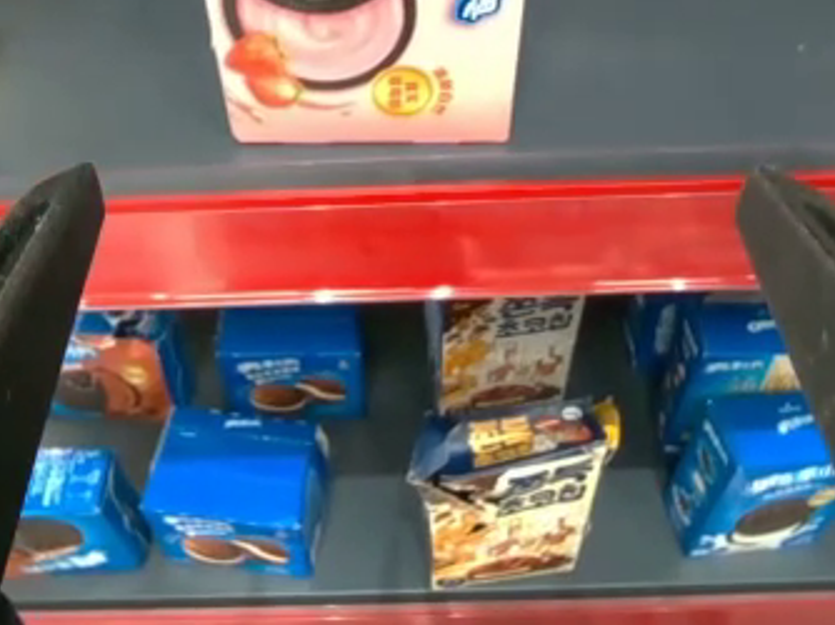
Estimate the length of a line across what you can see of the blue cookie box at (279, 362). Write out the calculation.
Real span ≈ 10.6 cm
Opposite edges: (219, 365), (361, 360)
Apparent span = √((361 - 219)² + (365 - 360)²) = 142 px
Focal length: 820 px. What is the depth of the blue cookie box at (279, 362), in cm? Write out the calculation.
Depth = focal length × real span / apparent span = 820 × 10.6 / 142 = 61.2 cm
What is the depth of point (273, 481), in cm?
52.7
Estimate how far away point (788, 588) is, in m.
0.552
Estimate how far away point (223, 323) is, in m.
0.619
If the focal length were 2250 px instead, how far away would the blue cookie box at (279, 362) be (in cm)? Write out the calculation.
Depth = focal length × real span / apparent span = 2250 × 10.6 / 142 = 168.0 cm
